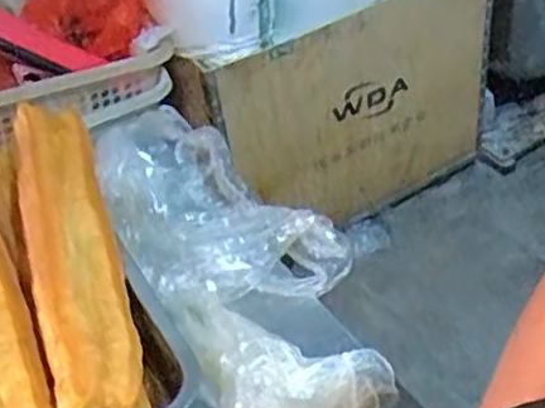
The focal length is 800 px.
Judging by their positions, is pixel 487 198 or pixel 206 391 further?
pixel 487 198

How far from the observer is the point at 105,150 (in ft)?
2.334

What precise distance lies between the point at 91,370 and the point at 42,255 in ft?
0.305

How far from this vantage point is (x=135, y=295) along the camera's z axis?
2.004 ft

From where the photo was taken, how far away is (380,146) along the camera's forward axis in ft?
5.682

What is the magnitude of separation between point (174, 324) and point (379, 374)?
157mm

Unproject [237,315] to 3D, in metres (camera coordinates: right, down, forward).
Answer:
(-0.026, 0.087, 0.623)

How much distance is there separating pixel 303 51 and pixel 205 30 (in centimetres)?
19.8

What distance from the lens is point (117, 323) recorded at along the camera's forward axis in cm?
54.1

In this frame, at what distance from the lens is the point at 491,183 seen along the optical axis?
1906 mm

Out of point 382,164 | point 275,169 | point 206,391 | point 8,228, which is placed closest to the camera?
point 206,391

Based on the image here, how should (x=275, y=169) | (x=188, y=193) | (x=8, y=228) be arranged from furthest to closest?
(x=275, y=169), (x=188, y=193), (x=8, y=228)

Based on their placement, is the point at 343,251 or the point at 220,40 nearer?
the point at 343,251

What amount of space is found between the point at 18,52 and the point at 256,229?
805mm

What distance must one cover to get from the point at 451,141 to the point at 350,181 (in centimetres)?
31.2

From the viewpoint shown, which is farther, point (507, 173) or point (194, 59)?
point (507, 173)

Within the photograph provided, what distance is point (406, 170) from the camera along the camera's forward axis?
1831 millimetres

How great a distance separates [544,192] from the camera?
1.854 m

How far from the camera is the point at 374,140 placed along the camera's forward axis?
67.28 inches

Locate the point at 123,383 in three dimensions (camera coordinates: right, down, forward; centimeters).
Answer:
(-9.5, 11.5, 51.3)

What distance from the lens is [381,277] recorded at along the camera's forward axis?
1.722 meters

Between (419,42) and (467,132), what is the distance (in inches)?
13.23

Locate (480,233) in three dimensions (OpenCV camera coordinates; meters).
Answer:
(0.468, 0.067, 1.782)
